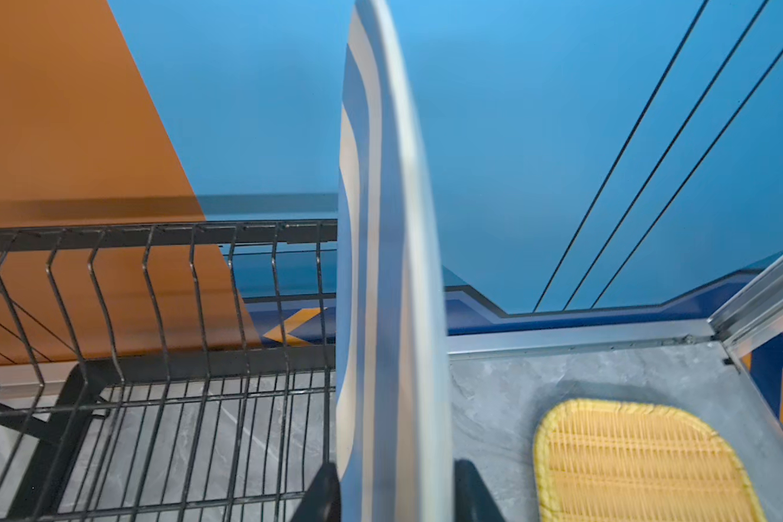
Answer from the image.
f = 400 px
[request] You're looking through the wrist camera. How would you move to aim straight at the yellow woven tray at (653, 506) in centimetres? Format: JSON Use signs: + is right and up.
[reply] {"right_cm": 23.7, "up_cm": -27.3}
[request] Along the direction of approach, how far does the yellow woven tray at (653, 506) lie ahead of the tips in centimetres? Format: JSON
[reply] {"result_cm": 17.5}
